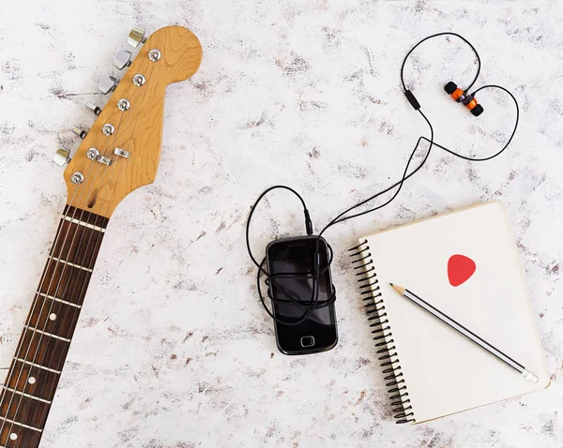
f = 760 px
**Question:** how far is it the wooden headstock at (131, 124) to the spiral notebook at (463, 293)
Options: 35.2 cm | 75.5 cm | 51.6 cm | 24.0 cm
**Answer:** 35.2 cm

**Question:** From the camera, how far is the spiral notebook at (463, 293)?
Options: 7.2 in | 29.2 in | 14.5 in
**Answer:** 29.2 in

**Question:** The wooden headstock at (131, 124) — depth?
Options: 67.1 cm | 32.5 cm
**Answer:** 67.1 cm

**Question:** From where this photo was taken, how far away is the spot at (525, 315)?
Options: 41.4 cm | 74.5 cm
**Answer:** 74.5 cm

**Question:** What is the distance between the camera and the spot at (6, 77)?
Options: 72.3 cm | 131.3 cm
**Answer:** 72.3 cm

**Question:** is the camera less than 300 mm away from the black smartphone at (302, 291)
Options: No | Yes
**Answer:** No

